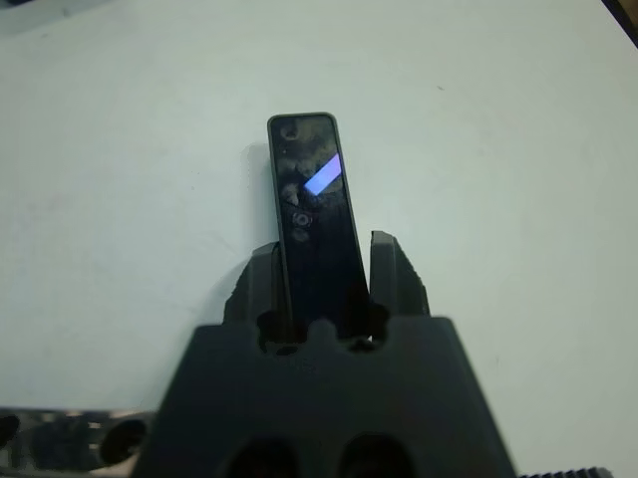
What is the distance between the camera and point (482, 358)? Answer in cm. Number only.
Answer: 14.5
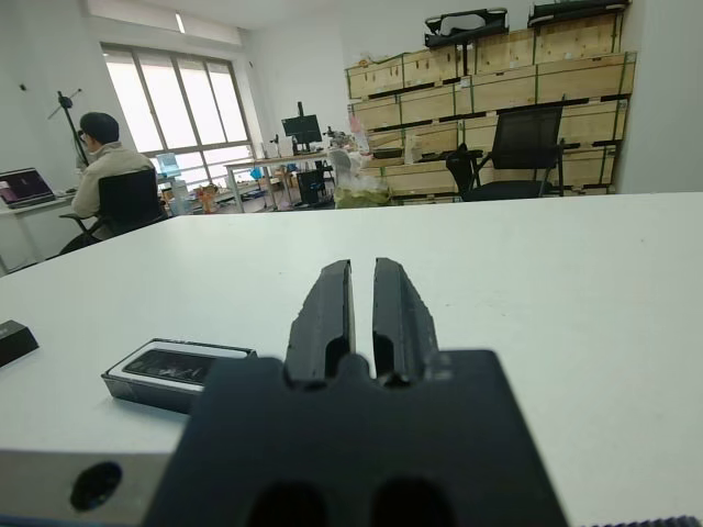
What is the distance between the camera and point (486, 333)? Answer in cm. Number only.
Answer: 25.3
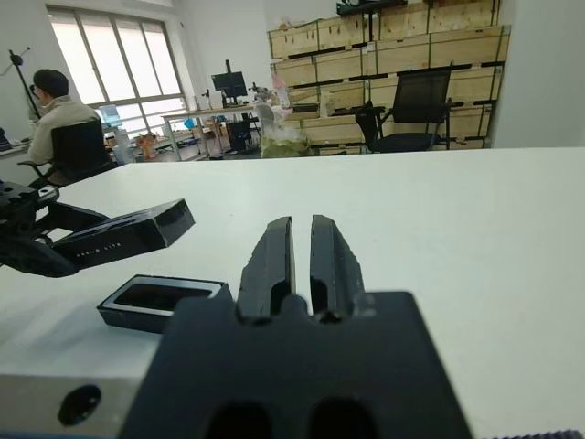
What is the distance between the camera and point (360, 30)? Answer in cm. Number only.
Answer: 233.1
